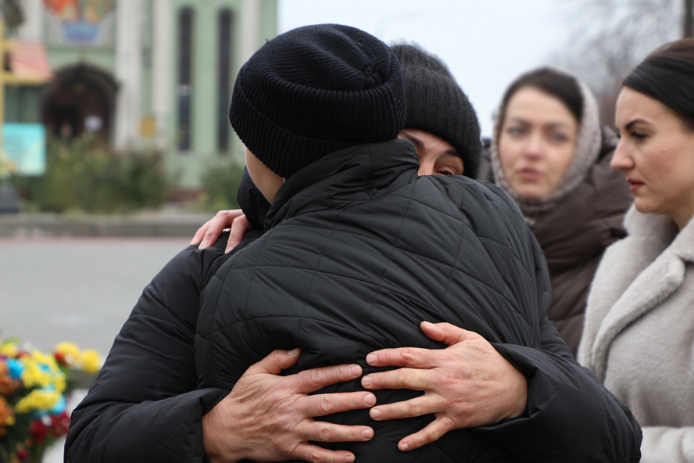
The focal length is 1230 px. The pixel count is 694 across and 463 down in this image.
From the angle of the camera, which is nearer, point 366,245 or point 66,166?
point 366,245

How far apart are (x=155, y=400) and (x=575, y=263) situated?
1.80 metres

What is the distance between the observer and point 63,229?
26.9 m

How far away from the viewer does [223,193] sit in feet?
106

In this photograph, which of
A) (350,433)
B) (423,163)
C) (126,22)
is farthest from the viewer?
(126,22)

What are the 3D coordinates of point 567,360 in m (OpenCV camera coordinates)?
(0.31, 0.18, 1.72)

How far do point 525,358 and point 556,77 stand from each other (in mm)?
1983

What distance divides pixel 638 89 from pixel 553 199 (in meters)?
0.90

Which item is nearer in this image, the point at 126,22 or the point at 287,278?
the point at 287,278

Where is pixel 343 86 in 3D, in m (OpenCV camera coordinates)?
(-0.01, -0.18, 1.56)

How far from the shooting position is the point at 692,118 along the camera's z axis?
2.42 metres

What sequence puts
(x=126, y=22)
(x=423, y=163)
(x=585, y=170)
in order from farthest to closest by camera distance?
1. (x=126, y=22)
2. (x=585, y=170)
3. (x=423, y=163)

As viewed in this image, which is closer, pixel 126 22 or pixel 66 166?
pixel 66 166

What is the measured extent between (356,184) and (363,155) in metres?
0.04

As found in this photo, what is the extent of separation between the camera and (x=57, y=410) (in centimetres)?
513

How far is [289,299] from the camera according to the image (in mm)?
1535

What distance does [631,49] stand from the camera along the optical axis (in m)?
31.1

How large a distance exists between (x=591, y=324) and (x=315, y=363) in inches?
47.4

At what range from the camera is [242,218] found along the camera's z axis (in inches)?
71.8

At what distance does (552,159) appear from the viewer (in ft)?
11.1

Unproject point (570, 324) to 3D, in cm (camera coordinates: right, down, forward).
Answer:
(54, 23, 303)

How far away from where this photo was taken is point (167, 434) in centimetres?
155

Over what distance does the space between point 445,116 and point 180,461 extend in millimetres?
736
